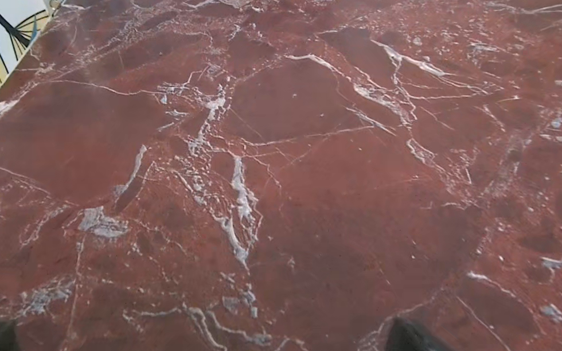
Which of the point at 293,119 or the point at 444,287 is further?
the point at 293,119

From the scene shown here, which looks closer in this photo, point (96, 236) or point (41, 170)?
point (96, 236)

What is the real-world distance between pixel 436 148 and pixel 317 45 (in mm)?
115

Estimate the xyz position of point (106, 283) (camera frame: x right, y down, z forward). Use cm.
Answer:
(-9.2, 5.3, 19.8)

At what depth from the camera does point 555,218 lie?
22.5 centimetres

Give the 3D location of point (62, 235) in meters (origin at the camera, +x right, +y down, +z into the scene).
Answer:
(-0.128, 0.034, 0.211)

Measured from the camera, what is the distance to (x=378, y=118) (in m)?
0.262

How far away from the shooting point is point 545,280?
0.208 meters

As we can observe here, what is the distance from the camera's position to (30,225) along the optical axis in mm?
214

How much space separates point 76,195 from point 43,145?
0.186ft

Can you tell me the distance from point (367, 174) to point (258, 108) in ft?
0.267

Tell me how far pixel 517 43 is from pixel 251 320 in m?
0.257

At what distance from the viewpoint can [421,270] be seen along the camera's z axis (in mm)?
208

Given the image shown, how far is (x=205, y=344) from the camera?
18.5 cm

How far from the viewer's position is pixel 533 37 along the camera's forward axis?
0.997ft

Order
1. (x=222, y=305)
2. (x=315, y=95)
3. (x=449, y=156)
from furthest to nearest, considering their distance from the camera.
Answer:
1. (x=315, y=95)
2. (x=449, y=156)
3. (x=222, y=305)

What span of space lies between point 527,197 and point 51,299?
251 millimetres

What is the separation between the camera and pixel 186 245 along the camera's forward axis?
8.31 inches

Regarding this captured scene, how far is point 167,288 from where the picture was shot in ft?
0.649

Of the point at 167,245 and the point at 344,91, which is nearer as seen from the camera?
the point at 167,245

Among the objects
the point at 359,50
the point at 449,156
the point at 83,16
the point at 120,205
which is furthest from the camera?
the point at 83,16

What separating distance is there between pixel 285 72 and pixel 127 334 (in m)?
0.192

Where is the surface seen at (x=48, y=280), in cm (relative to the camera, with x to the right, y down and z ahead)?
(-12.6, 5.4, 19.7)
